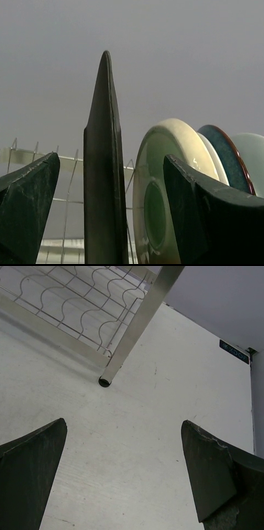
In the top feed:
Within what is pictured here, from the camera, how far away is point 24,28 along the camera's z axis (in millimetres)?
293

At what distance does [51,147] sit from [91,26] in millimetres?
229

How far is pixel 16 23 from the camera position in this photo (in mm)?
287

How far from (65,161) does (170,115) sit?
0.741 ft

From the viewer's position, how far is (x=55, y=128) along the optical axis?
0.391 metres

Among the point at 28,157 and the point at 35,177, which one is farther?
the point at 28,157

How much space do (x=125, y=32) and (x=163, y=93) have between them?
5.14 inches

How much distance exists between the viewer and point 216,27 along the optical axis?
366 millimetres

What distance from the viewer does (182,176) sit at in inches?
4.09

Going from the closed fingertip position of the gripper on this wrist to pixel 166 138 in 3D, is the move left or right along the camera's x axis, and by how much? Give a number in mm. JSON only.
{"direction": "right", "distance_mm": 49}

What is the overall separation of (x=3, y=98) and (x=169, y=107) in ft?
0.976

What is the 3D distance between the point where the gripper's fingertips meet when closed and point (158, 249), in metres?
0.132

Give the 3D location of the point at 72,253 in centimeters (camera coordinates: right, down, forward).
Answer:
(-14.7, 30.1, 51.8)

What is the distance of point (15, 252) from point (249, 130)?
1.799ft

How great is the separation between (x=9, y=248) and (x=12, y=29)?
0.305 metres

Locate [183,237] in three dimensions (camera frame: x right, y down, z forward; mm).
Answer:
(25, 51, 104)

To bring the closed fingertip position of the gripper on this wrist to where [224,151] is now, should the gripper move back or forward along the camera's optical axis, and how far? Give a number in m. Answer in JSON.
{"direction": "forward", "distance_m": 0.055}

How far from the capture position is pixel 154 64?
37.3 cm

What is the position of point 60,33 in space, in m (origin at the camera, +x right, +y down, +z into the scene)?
(-0.104, -0.144, 0.308)

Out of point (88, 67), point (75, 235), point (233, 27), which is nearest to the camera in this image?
point (88, 67)

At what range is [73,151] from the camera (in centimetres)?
42.6

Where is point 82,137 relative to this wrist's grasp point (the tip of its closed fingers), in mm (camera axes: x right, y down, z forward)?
(-82, -8, 268)

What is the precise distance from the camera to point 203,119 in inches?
18.44

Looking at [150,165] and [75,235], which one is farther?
[75,235]

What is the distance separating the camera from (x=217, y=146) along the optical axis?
21.3 centimetres

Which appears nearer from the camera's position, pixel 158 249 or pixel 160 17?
pixel 158 249

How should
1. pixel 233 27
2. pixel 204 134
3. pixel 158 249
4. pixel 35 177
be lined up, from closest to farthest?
pixel 35 177 → pixel 158 249 → pixel 204 134 → pixel 233 27
